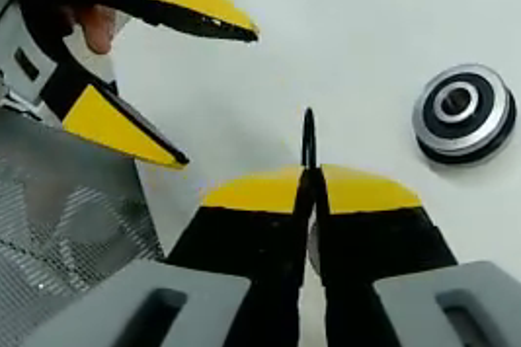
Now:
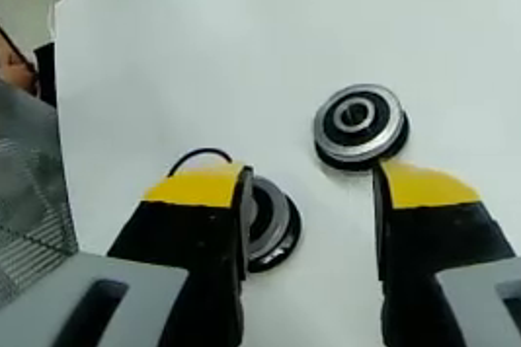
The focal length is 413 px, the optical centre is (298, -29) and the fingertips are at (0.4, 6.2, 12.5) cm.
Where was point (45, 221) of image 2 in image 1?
[140, 255]
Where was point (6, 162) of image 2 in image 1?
[92, 207]
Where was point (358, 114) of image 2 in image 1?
[460, 100]
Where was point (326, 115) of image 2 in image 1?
[425, 107]
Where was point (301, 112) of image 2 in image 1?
[397, 107]
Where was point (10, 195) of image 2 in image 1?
[102, 238]
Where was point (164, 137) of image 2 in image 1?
[253, 156]
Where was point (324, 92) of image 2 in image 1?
[419, 82]
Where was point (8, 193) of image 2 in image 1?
[100, 237]
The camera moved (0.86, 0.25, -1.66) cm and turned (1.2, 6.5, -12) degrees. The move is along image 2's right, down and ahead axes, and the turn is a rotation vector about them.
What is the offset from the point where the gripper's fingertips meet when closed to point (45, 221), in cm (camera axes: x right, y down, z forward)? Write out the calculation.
In image 1: (140, 255)
Lens distortion: too large to triangulate
Depth by eye ~ 20.3 cm
Right of the camera ~ -17.1 cm
Down from the camera ~ 17.0 cm
From the fingertips = (right, down, depth) - fingertips = (-17.1, 17.0, 20.3) - (0.4, 6.2, 12.5) = (-17.5, 10.8, 7.8) cm
If I closed now, would that point be between the fingertips? no
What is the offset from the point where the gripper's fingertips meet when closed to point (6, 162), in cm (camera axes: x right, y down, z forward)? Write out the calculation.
In image 1: (92, 207)
Lens distortion: too large to triangulate
Depth by eye ~ 22.2 cm
Right of the camera ~ -21.3 cm
Down from the camera ~ 14.0 cm
From the fingertips = (right, down, depth) - fingertips = (-21.3, 14.0, 22.2) - (0.4, 6.2, 12.5) = (-21.7, 7.8, 9.7) cm
If I closed now, would that point be between the fingertips? no
